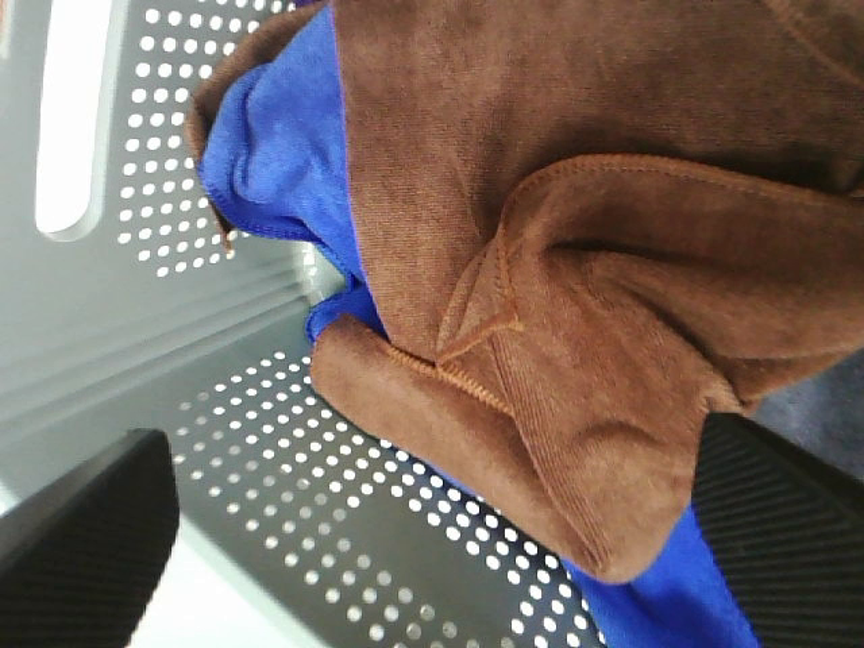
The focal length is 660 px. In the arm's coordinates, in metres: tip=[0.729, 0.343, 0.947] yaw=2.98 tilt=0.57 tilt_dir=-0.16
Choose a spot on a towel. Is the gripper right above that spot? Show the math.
Towel: pixel (581, 270)
Spot straight below the gripper: (631, 278)
Offset right in the picture ≈ -0.017 m
Offset up in the picture ≈ -0.001 m
Picture right, in the arm's axes = (cos(yaw), sin(yaw)) = (cos(2.98), sin(2.98)) = (-0.987, 0.161)
Picture up, in the arm's axes = (-sin(yaw), cos(yaw)) = (-0.161, -0.987)
Move = offset right × picture right + offset up × picture up = -0.017 × (-0.987, 0.161) + (-0.001) × (-0.161, -0.987) = (0.017, -0.002) m
New position = tip + move = (0.729, 0.343) + (0.017, -0.002) = (0.746, 0.341) m
Distance to move = √(0.017² + (-0.002)²) = 0.017 m
Lined up (within 0.02 m)? 0.017 < 0.02, so yes
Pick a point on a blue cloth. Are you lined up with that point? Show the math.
Blue cloth: pixel (272, 150)
Spot straight below the gripper: (631, 278)
Offset right in the picture ≈ -0.159 m
Offset up in the picture ≈ 0.026 m
Picture right, in the arm's axes = (cos(yaw), sin(yaw)) = (cos(2.98), sin(2.98)) = (-0.987, 0.161)
Picture up, in the arm's axes = (-sin(yaw), cos(yaw)) = (-0.161, -0.987)
Move = offset right × picture right + offset up × picture up = -0.159 × (-0.987, 0.161) + 0.026 × (-0.161, -0.987) = (0.153, -0.051) m
New position = tip + move = (0.729, 0.343) + (0.153, -0.051) = (0.882, 0.292) m
Distance to move = √(0.153² + (-0.051)²) = 0.161 m
Lined up (within 0.02 m)? 0.161 ≥ 0.02, so no
